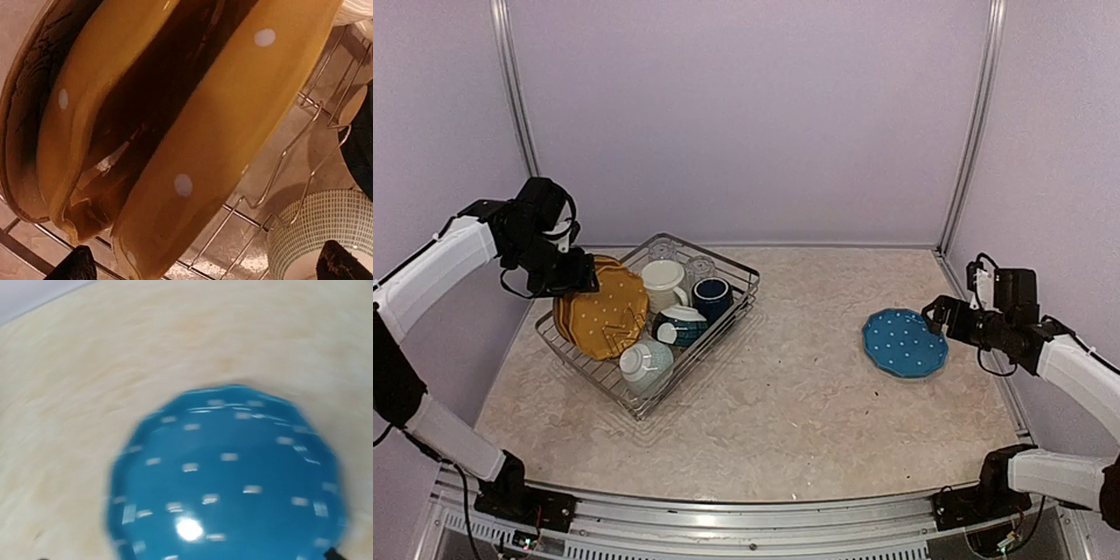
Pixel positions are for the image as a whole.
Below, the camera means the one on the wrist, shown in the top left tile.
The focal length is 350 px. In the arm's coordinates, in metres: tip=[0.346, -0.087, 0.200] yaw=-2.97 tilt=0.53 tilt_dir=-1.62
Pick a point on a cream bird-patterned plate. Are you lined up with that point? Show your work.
Cream bird-patterned plate: at (25, 91)
Spot straight below the gripper: (176, 166)
Offset right in the image ≈ -0.053 m
Offset up in the image ≈ 0.052 m
Image right, in the arm's axes = (cos(yaw), sin(yaw)) = (cos(-2.97), sin(-2.97)) = (-0.985, -0.171)
Image up, in the arm's axes = (-sin(yaw), cos(yaw)) = (0.171, -0.985)
Move = offset right * image right + offset up * image up = -0.053 * (-0.985, -0.171) + 0.052 * (0.171, -0.985) = (0.061, -0.042) m
Goal = tip + move = (0.346, -0.087) + (0.061, -0.042) = (0.407, -0.129) m
Distance to move = sqrt(0.061^2 + (-0.042)^2) = 0.074 m
Lined up (within 0.02 m)? 0.074 >= 0.02, so no
